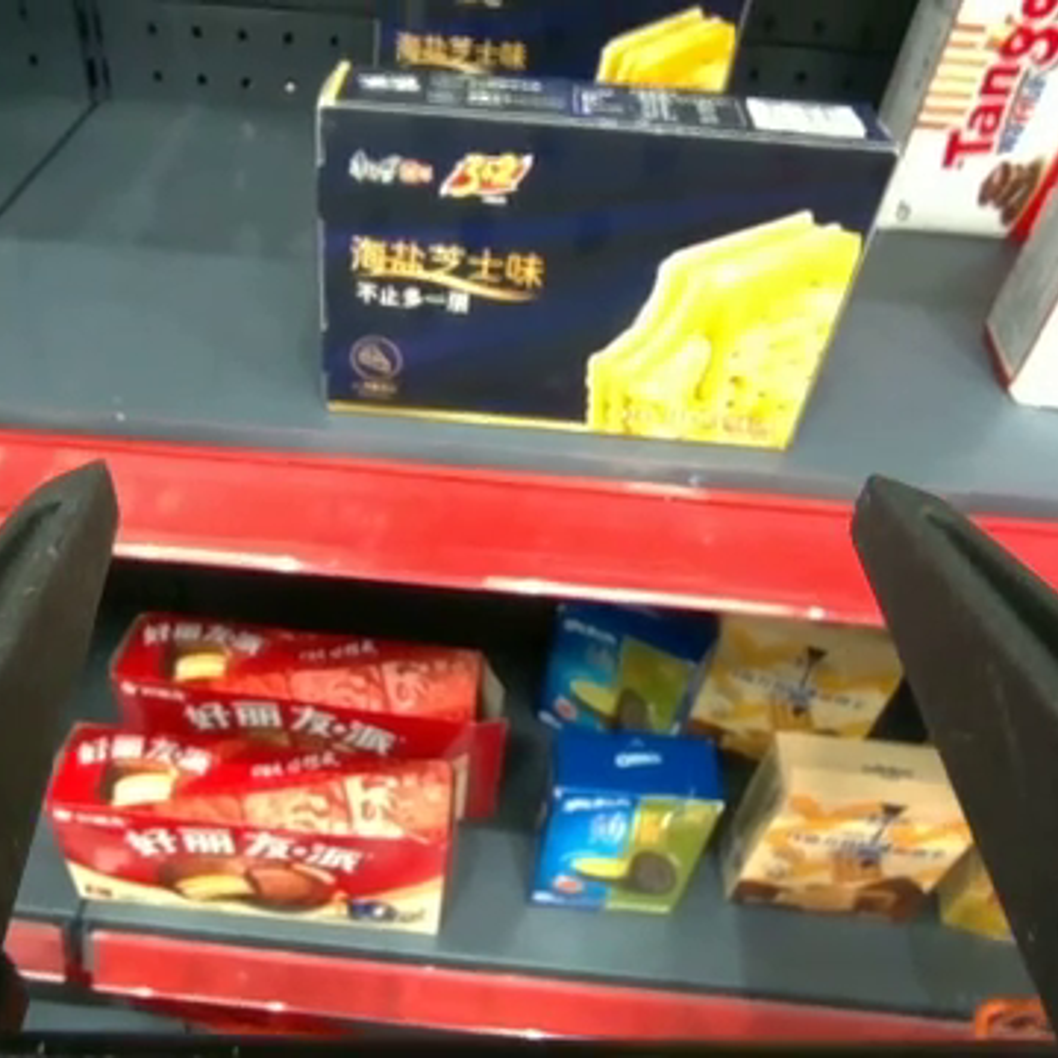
To grasp the dark blue cracker box near x=636, y=803, what opening width is needed (millimeters)? Use a full sentence. -> The breadth of the dark blue cracker box near x=636, y=803 is about 83 mm.
Is the dark blue biscuit box near x=595, y=236's width under 200 mm? Reply YES or NO. -> YES
Check the length of the dark blue biscuit box near x=595, y=236. (in millimeters) Use a full sentence. -> The longest visible dimension of the dark blue biscuit box near x=595, y=236 is 137 mm.
I want to know how far the dark blue cracker box near x=636, y=803 is from the dark blue biscuit box near x=595, y=236. (in millimeters) Use a full sentence. -> The distance separating the dark blue cracker box near x=636, y=803 and the dark blue biscuit box near x=595, y=236 is roughly 315 mm.
